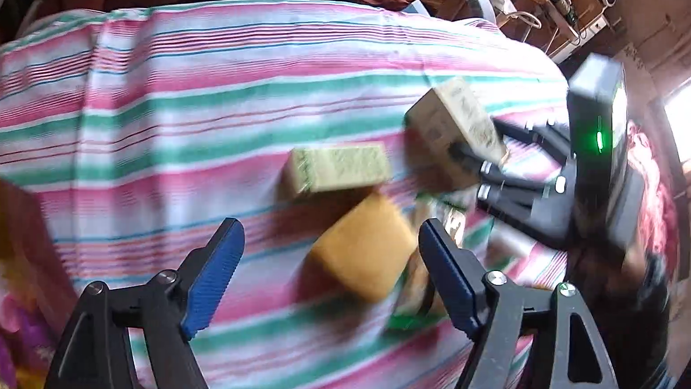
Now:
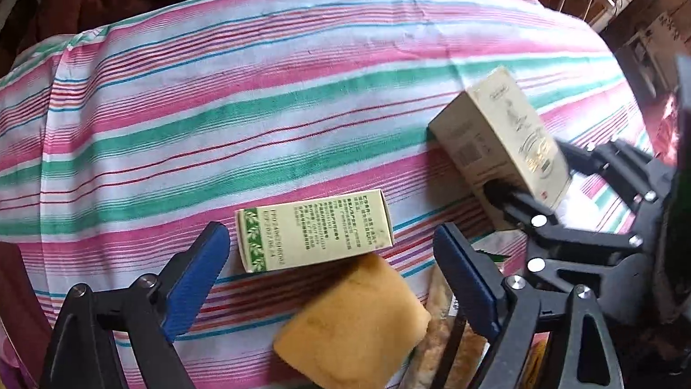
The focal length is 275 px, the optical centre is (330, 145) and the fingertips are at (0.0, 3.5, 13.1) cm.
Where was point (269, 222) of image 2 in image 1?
[313, 158]
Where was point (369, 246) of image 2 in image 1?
[376, 180]
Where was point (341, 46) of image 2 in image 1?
[349, 53]
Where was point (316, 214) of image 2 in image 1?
[342, 156]
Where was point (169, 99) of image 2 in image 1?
[220, 74]
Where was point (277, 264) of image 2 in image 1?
[318, 186]
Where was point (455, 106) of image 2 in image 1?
[425, 99]
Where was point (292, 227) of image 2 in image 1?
[327, 163]
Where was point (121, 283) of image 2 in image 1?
[172, 220]
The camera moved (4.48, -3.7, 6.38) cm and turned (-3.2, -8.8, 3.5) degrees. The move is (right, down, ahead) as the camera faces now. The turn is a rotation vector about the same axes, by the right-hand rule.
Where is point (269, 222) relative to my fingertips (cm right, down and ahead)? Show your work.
Same point in image 1: (313, 158)
Lens distortion: small
Without the rotation = (313, 158) rotated by (3.2, 8.8, -3.5) degrees = (356, 142)
Disparity in x = 356 - 269 = 87 px
Pixels from centre = 356 - 330 = 26 px
Depth = (focal length * move right - pixels from centre * move ahead) / disparity = (275 * 4.48 - 26 * 6.38) / 87 = (1232 - 165.88) / 87 = 1066.12 / 87 = 12.3 cm
Right of the camera: about -2.9 cm
Down from the camera: about 3.6 cm
From the fingertips = (right, down, depth) - fingertips = (-2.9, 3.6, 12.3) - (0.0, 3.5, 13.1) = (-2.9, 0.1, -0.8) cm
Would closing now pinch that exact spot? maybe
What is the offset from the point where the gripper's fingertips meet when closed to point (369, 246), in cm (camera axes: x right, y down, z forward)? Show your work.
Same point in image 1: (376, 180)
Lens distortion: small
Without the rotation = (376, 180) rotated by (3.2, 8.8, -3.5) degrees = (422, 161)
Disparity in y = 161 - 246 = -85 px
Pixels from centre = 161 - 145 = 16 px
Depth = (focal length * move down - pixels from centre * move ahead) / disparity = (275 * (-3.7) - 16 * 6.38) / (-85) = (-1017.5 - 102.08) / (-85) = -1119.58 / (-85) = 13.2 cm
Right of the camera: about 2.0 cm
Down from the camera: about 5.1 cm
From the fingertips = (right, down, depth) - fingertips = (2.0, 5.1, 13.2) - (0.0, 3.5, 13.1) = (2.0, 1.6, 0.1) cm
Would closing now pinch that exact spot? maybe
